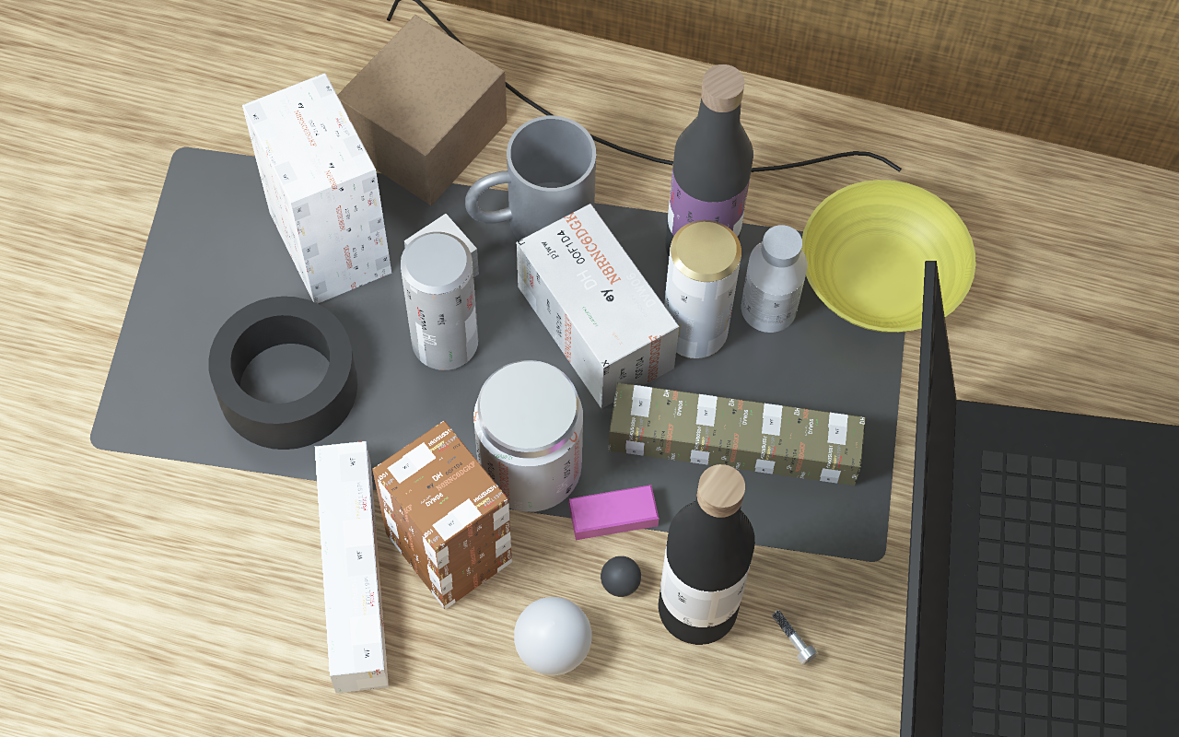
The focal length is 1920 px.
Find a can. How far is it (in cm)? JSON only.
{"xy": [440, 299], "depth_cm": 142.0}
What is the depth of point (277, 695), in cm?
140.9
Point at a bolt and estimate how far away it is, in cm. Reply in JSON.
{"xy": [796, 639], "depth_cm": 142.2}
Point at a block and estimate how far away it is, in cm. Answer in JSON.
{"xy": [613, 512], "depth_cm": 145.7}
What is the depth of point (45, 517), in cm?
146.8
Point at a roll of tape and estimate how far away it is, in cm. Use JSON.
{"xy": [263, 334], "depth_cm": 151.3}
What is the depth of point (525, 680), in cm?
141.7
